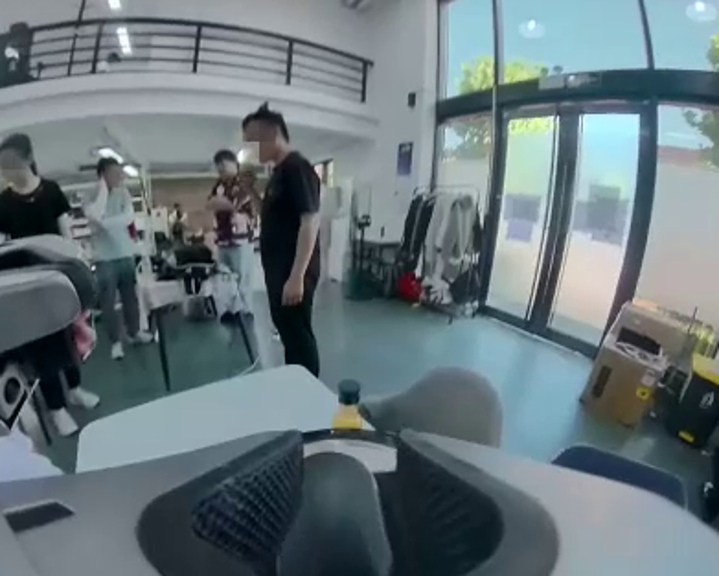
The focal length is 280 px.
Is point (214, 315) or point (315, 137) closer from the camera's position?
point (214, 315)

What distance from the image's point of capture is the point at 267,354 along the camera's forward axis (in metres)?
2.388

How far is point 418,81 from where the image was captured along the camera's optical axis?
11.865ft

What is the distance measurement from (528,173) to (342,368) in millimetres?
2994

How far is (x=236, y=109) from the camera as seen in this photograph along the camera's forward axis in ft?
11.029

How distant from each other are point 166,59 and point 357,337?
443.2 centimetres

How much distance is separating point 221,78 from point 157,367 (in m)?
3.657

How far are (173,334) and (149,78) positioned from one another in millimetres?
3216

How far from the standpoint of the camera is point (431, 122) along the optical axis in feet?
12.323

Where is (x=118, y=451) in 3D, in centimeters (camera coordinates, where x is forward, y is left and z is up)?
(43.5, 52.9, -36.1)

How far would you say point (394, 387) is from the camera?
213.9cm

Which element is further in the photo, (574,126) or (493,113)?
(493,113)

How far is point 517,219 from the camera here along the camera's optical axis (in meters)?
3.099

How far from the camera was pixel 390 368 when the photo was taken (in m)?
2.402

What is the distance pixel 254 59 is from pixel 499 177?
3.796 metres

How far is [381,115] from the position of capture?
4340 millimetres

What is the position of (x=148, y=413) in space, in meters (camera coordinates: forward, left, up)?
(0.571, 0.544, -0.323)

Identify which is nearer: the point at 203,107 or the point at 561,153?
the point at 561,153

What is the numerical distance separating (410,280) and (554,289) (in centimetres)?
197.3

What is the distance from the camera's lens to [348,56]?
156.14 inches

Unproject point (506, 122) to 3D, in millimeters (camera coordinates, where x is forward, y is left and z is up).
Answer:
(2963, -1826, 2043)

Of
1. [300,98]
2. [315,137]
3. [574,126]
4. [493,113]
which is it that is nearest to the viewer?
[574,126]

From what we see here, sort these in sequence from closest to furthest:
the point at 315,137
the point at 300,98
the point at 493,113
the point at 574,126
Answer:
the point at 574,126 < the point at 493,113 < the point at 300,98 < the point at 315,137
